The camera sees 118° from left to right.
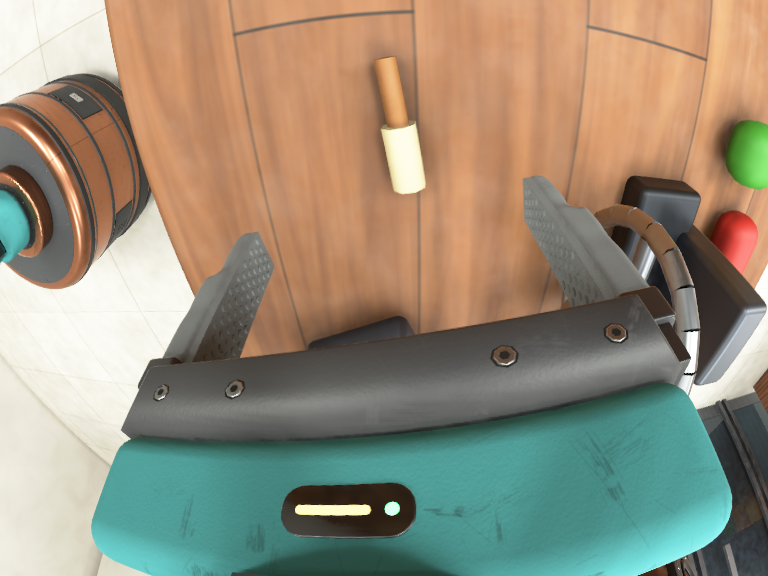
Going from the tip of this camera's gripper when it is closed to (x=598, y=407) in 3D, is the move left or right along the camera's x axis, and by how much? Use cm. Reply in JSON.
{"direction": "right", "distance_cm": 2.9}

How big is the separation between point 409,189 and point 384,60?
0.315 feet

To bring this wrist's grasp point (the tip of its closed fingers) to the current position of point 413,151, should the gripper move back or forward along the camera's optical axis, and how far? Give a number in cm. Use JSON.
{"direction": "forward", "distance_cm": 10.1}

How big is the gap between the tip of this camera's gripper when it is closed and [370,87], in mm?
150

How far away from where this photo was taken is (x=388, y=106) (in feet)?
0.766

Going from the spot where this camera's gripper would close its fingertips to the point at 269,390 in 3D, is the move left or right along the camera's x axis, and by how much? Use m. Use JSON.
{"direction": "left", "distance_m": 0.024}

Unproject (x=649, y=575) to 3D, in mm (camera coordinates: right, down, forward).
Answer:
(72, 78, 61)

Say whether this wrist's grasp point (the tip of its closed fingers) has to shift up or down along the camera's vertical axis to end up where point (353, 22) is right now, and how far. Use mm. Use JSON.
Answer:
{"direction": "up", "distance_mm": 156}

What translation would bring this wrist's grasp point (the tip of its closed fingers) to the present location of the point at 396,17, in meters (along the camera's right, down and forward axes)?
(0.006, -0.159, 0.058)

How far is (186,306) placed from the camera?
1454mm

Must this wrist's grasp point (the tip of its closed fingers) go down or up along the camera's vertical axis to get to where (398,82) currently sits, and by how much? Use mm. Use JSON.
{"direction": "up", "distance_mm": 111}

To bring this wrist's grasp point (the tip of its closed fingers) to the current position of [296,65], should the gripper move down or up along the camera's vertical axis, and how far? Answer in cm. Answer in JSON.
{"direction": "up", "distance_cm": 13.4}

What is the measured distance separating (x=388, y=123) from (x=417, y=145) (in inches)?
1.02

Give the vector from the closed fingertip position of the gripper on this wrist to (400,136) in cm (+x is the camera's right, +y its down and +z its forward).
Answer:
(0.9, -7.8, 9.2)

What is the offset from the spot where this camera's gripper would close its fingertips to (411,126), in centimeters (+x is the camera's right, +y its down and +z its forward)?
(1.7, -8.5, 9.1)

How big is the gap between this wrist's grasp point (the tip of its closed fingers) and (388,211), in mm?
162

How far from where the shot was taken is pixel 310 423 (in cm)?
5.8

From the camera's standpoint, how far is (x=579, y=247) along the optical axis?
95 mm

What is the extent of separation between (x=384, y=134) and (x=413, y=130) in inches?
0.81

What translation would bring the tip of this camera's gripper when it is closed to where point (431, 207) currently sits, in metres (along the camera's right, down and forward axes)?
(0.037, -0.041, 0.154)
